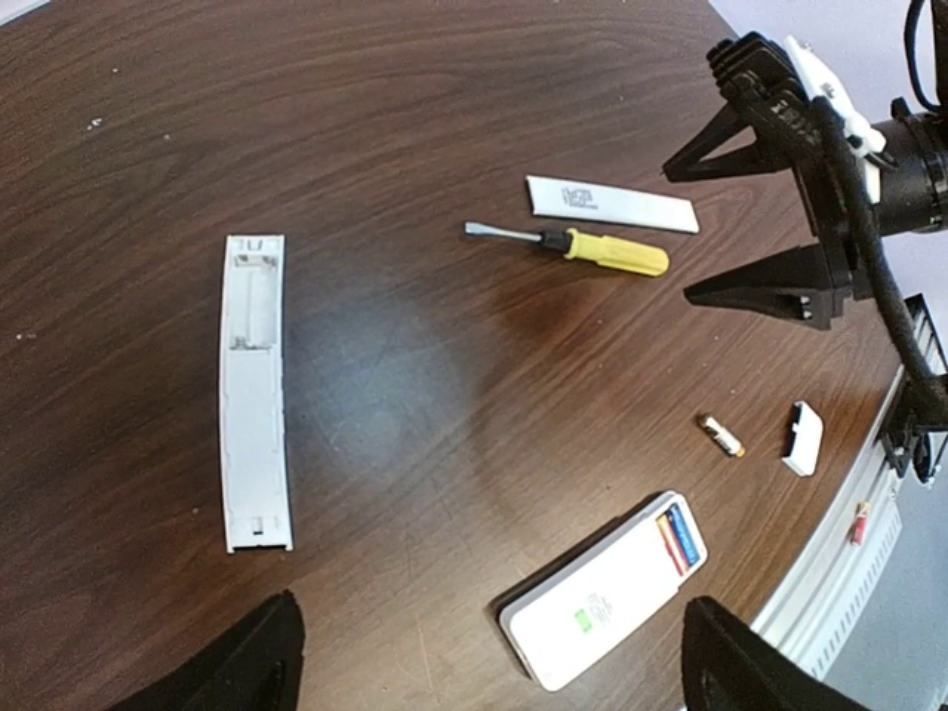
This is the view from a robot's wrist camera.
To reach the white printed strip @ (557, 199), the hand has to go right.
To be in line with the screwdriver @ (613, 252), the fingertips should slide 7.7cm right.
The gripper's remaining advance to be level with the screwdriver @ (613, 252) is 25.0cm.
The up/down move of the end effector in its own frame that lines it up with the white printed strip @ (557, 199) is 6.0cm up.
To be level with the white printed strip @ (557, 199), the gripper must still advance 27.3cm.
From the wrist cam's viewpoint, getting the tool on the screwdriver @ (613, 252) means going up.
